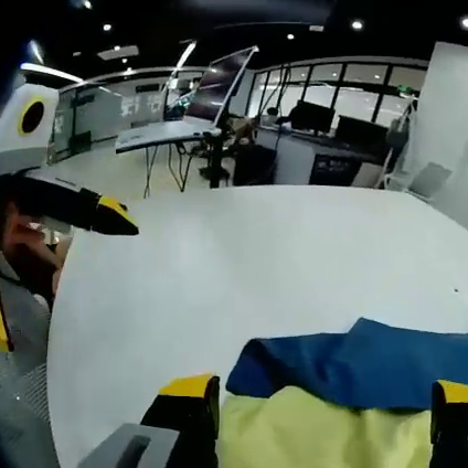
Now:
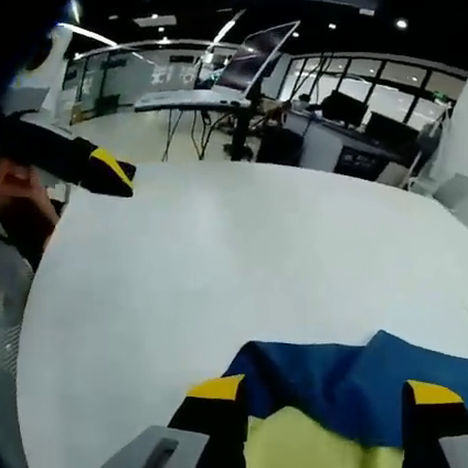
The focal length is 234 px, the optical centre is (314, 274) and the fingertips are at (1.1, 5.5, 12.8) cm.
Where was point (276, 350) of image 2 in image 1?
[274, 343]
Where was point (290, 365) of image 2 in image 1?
[287, 354]
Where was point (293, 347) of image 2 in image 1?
[288, 340]
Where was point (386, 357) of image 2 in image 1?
[368, 339]
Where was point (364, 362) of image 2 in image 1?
[348, 345]
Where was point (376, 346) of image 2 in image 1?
[357, 331]
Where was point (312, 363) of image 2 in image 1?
[305, 350]
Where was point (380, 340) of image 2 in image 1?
[360, 326]
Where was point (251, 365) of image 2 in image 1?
[253, 358]
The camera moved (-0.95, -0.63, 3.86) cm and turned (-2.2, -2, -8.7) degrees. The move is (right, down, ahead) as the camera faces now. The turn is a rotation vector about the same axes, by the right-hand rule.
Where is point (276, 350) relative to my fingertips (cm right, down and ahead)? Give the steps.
Match in image 1: (274, 343)
Lens distortion: small
With the camera's turn undone = (274, 343) rotated by (2.2, 2, 8.7) degrees = (274, 327)
Shift in y = 327 - 350 = -23 px
Pixels from centre = 327 - 274 = 53 px
Depth = (focal length * move down - pixels from centre * move ahead) / shift = (234 * (-0.63) - 53 * 3.86) / (-23) = (-147.42 - 204.58) / (-23) = -352 / (-23) = 15.3 cm
Right of the camera ≈ -2.6 cm
Down from the camera ≈ 5.2 cm
From the fingertips = (right, down, depth) - fingertips = (-2.6, 5.2, 15.3) - (1.1, 5.5, 12.8) = (-3.7, -0.3, 2.5) cm
Would closing now pinch that exact spot? no
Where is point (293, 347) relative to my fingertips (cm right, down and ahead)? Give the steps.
Match in image 1: (288, 340)
Lens distortion: small
With the camera's turn undone = (288, 340) rotated by (2.2, 2, 8.7) degrees = (288, 326)
Shift in y = 326 - 347 = -21 px
Pixels from centre = 326 - 274 = 52 px
Depth = (focal length * move down - pixels from centre * move ahead) / shift = (234 * (-0.63) - 52 * 3.86) / (-21) = (-147.42 - 200.72) / (-21) = -348.14 / (-21) = 16.6 cm
Right of the camera ≈ -1.6 cm
Down from the camera ≈ 5.4 cm
From the fingertips = (right, down, depth) - fingertips = (-1.6, 5.4, 16.6) - (1.1, 5.5, 12.8) = (-2.7, -0.1, 3.8) cm
Would closing now pinch that exact spot? no
